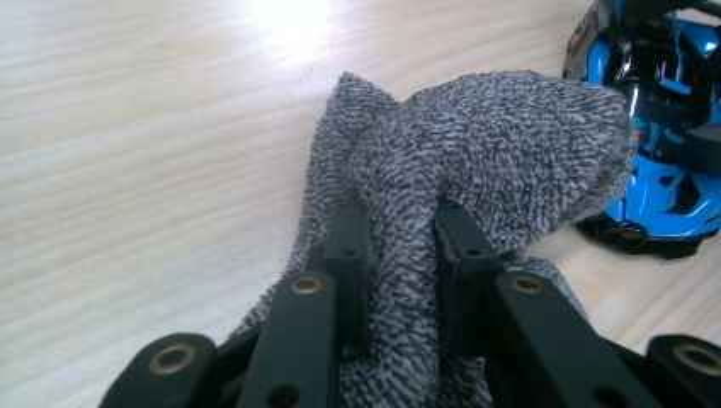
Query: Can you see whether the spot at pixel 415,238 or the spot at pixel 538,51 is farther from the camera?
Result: Ranking the spot at pixel 415,238 and the spot at pixel 538,51 by depth, the farther comes out as the spot at pixel 538,51.
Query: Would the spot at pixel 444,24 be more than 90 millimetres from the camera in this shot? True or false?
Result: true
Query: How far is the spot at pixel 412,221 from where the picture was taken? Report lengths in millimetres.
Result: The depth of the spot at pixel 412,221 is 82 millimetres.
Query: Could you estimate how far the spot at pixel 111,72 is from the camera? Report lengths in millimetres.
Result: Along the camera's viewing axis, the spot at pixel 111,72 is 157 millimetres out.
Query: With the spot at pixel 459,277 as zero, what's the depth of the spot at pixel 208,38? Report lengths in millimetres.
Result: The distance from the camera to the spot at pixel 208,38 exceeds that to the spot at pixel 459,277 by 104 millimetres.
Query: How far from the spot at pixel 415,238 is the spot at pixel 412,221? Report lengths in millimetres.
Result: Straight-line distance, the spot at pixel 412,221 to the spot at pixel 415,238: 4 millimetres.
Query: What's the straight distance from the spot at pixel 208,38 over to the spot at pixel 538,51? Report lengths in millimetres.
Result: The real-world distance between the spot at pixel 208,38 and the spot at pixel 538,51 is approximately 175 millimetres.
